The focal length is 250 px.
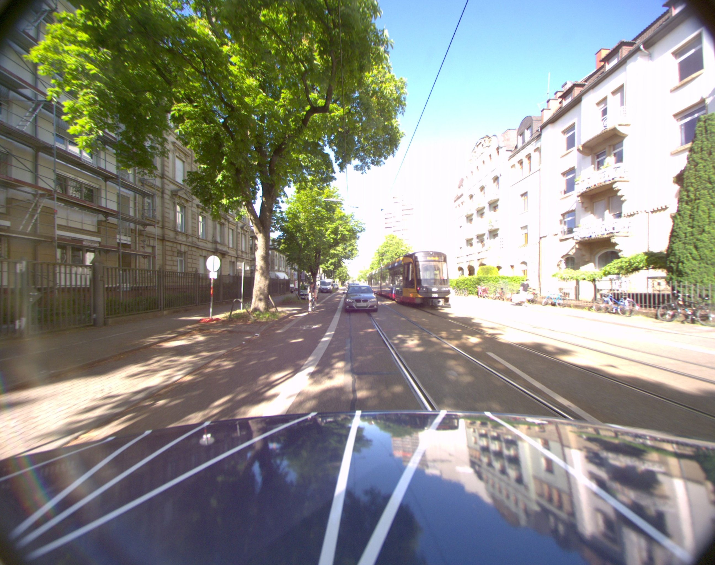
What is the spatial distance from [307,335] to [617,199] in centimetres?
2210

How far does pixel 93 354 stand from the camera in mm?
5634

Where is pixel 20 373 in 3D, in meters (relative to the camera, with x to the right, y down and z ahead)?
(-5.99, 1.56, 4.44)

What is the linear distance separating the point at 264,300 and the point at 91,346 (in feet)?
17.3

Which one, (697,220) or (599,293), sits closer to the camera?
(697,220)

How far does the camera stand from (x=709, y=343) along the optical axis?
270 inches

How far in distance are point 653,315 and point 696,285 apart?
155cm

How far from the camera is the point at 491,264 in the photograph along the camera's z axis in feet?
93.1

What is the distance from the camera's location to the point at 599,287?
1773 centimetres

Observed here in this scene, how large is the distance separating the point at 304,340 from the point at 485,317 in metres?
8.69

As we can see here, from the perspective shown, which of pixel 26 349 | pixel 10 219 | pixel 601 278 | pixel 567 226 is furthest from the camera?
pixel 567 226

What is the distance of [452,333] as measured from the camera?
7.94 metres

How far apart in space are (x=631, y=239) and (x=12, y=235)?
3092cm

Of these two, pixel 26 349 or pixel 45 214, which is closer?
pixel 26 349

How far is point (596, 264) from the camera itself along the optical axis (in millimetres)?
18200

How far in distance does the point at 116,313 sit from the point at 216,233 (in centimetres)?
1892

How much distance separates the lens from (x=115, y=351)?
594 cm

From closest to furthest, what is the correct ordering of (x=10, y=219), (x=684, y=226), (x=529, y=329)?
(x=529, y=329) → (x=684, y=226) → (x=10, y=219)

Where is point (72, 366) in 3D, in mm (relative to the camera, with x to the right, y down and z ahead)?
(-5542, 1564, 4858)

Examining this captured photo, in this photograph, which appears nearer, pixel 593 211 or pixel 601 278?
pixel 601 278

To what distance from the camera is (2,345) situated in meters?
5.84

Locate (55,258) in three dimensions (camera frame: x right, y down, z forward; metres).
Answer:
(-14.36, -1.28, 11.89)

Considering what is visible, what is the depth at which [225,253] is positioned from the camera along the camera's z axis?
89.1ft
